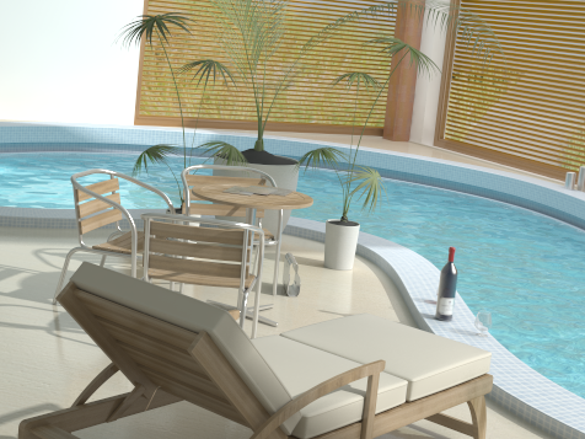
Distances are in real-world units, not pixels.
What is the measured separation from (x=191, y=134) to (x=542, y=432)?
990cm

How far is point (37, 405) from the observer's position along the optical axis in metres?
4.77

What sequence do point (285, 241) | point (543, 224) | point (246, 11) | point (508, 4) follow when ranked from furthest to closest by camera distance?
point (508, 4), point (543, 224), point (285, 241), point (246, 11)

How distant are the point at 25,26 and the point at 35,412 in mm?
10107

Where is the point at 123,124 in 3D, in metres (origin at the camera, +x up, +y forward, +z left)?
(1.25, 14.39, 2.22)

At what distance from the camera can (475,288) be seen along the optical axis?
8758mm

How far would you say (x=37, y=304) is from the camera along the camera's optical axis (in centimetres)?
625

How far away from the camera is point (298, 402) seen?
365cm

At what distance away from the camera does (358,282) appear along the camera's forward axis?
24.6 ft

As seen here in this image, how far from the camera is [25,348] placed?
548cm

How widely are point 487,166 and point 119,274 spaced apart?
37.5ft

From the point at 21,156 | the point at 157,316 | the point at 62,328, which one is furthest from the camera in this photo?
the point at 21,156

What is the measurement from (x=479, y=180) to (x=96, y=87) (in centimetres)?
521

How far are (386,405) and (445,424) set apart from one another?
0.83m

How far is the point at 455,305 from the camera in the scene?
680 centimetres

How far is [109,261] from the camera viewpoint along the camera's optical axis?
7.39 metres

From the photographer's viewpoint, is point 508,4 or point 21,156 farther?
point 508,4

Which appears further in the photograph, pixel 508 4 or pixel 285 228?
pixel 508 4

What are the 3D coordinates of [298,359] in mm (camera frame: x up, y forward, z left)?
(-545, 4289, -23)

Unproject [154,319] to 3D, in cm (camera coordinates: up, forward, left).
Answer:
(-31, 348, 43)

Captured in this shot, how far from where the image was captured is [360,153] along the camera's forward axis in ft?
47.2

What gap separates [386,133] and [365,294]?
9689 millimetres

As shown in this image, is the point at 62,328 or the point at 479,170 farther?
the point at 479,170
